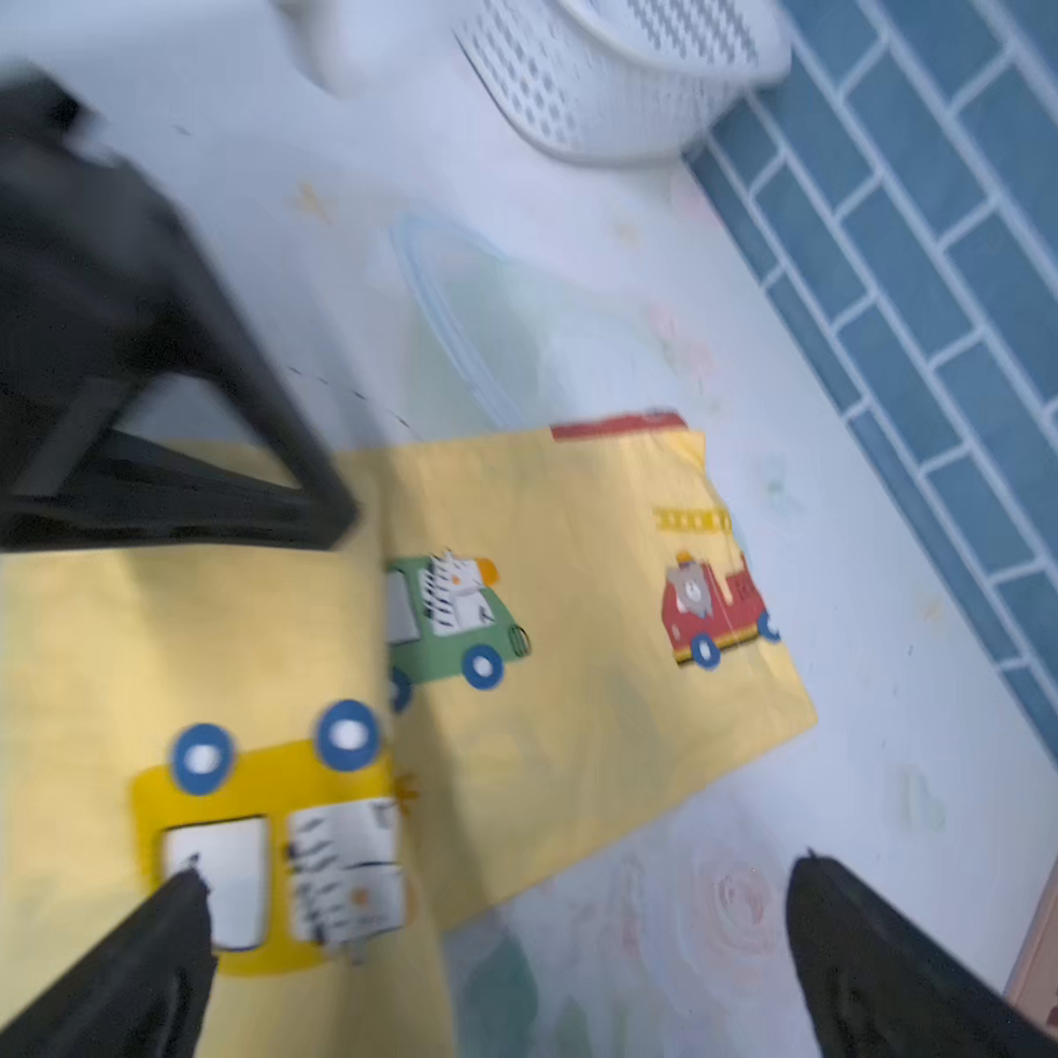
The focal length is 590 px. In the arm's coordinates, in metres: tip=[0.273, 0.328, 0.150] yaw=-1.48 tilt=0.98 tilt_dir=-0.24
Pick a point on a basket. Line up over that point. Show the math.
Basket: at (612, 78)
Where the gripper would land: (310, 858)
Error right in the picture: about 0.112 m
Error up in the picture: about 0.398 m
Picture right, in the arm's axes = (cos(yaw), sin(yaw)) = (cos(-1.48), sin(-1.48)) = (0.091, -0.996)
Picture up, in the arm's axes = (-sin(yaw), cos(yaw)) = (0.996, 0.091)
Move = error right * picture right + error up * picture up = 0.112 * (0.091, -0.996) + 0.398 * (0.996, 0.091) = (0.407, -0.075) m
Target = tip + move = (0.273, 0.328) + (0.407, -0.075) = (0.680, 0.253) m
Length of the move = sqrt(0.407^2 + (-0.075)^2) = 0.414 m
Lined up already (within 0.02 m)? 0.414 >= 0.02, so no
